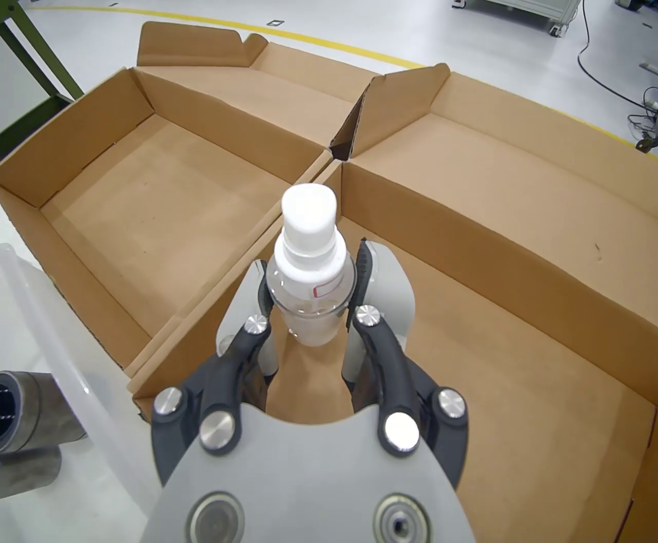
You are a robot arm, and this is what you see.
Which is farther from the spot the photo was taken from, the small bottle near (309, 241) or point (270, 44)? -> Point (270, 44) is farther.
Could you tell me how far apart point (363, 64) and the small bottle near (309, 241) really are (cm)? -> They're about 194.8cm apart.
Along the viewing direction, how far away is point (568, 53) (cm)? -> 165.7cm.
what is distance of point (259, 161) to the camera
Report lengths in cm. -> Around 27.5cm.
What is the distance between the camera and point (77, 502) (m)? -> It's about 0.166m away.
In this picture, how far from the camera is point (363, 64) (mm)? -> Maybe 1534mm.
